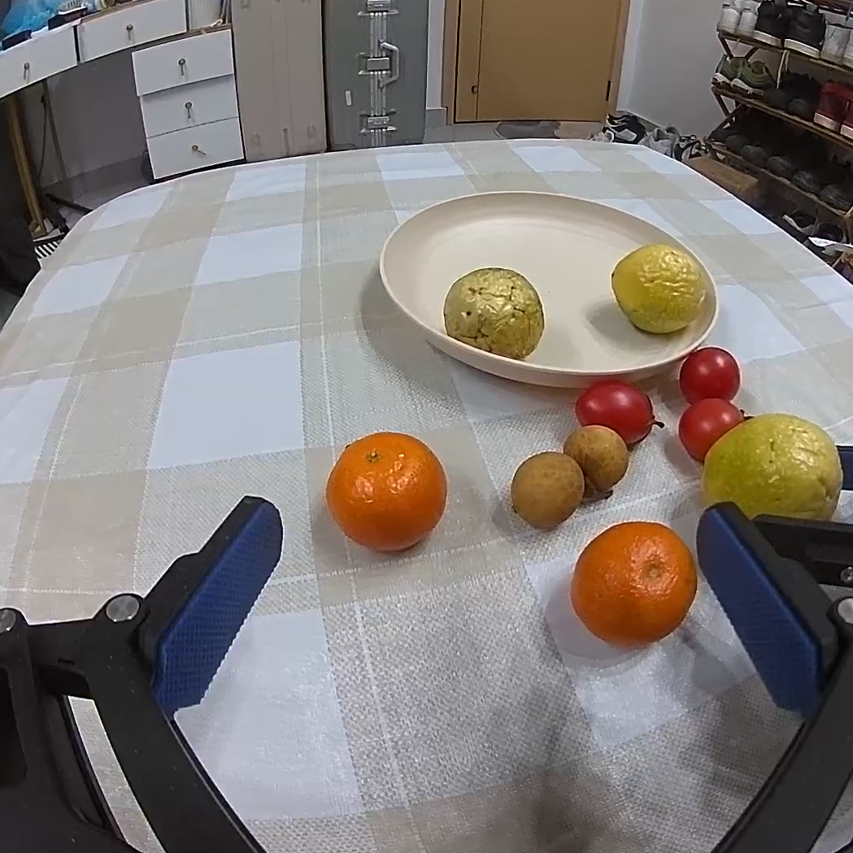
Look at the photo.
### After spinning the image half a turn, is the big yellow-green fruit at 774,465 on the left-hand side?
Yes.

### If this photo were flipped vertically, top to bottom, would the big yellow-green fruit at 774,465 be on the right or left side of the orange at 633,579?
Right.

